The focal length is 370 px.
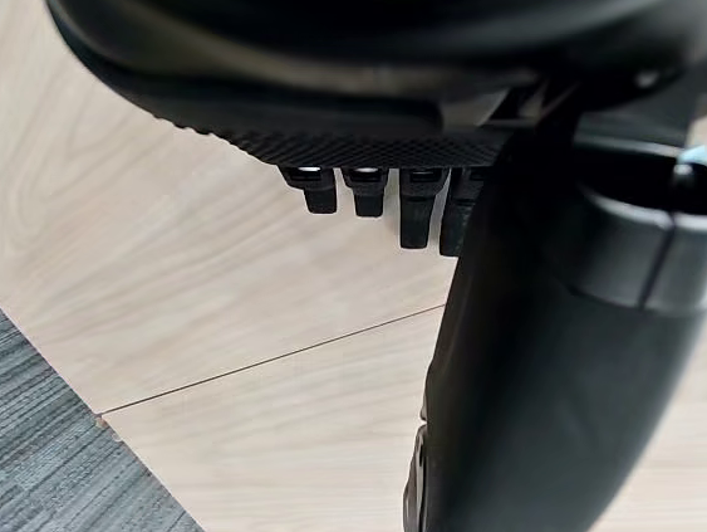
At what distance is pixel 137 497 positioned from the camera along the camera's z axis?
59.0 centimetres

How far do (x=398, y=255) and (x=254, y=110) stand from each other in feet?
0.53

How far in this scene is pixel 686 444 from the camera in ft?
0.64

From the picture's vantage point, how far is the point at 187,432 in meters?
0.45

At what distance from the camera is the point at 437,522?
0.07 meters

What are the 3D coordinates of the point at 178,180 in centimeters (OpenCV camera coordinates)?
(-11.6, -5.7, 26.5)

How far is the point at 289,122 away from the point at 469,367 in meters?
0.05

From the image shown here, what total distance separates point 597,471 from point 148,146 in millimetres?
291

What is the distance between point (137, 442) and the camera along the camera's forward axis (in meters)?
0.54

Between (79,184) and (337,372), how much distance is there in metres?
0.24

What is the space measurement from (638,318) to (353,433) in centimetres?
30.1

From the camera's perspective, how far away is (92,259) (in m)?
0.35

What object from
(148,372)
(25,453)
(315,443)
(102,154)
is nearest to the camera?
(102,154)

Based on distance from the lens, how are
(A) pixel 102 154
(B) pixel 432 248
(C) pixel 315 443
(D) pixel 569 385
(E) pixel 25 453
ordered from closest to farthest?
(D) pixel 569 385, (B) pixel 432 248, (A) pixel 102 154, (C) pixel 315 443, (E) pixel 25 453

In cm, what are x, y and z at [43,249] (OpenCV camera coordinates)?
(-29.2, -1.5, 38.4)

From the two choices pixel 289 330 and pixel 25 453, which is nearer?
pixel 289 330

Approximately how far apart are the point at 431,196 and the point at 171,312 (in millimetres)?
275

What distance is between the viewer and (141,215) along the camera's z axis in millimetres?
296

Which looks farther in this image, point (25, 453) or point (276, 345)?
point (25, 453)

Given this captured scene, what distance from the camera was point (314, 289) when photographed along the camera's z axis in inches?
10.13

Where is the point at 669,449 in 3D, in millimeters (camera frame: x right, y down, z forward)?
(185, 107, 200)

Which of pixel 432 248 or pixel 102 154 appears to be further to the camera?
pixel 102 154

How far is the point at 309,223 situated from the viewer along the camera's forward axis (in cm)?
23.3
